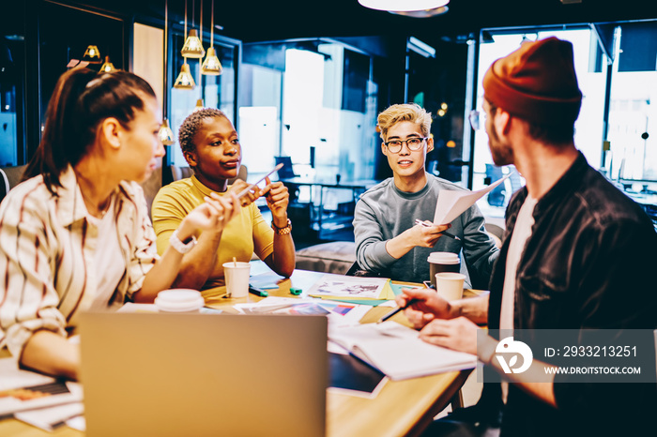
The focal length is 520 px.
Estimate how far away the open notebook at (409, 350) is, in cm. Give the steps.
Edges: (328, 329), (476, 366)
True size across the line of sight ~ 36.7 cm
Size in pixels = sqrt((476 - 328)**2 + (366 - 329)**2) = 153 px
Depth = focal length * true size / size in pixels = 520 * 36.7 / 153 = 124.7 cm
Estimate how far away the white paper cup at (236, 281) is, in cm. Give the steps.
Edges: (236, 261), (236, 298)
True size across the line of sight ~ 12.8 cm
Size in pixels = 298 - 261 = 37 px
Depth = focal length * true size / size in pixels = 520 * 12.8 / 37 = 179.9 cm
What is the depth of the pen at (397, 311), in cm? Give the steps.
Edges: (377, 322), (417, 299)
True size across the line of sight ~ 13.5 cm
Size in pixels = sqrt((417 - 377)**2 + (322 - 299)**2) = 46 px
Depth = focal length * true size / size in pixels = 520 * 13.5 / 46 = 152.6 cm
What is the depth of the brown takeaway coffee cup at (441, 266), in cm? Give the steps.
Edges: (434, 251), (434, 287)
True size across the line of sight ~ 12.8 cm
Size in pixels = 287 - 251 = 36 px
Depth = focal length * true size / size in pixels = 520 * 12.8 / 36 = 184.9 cm
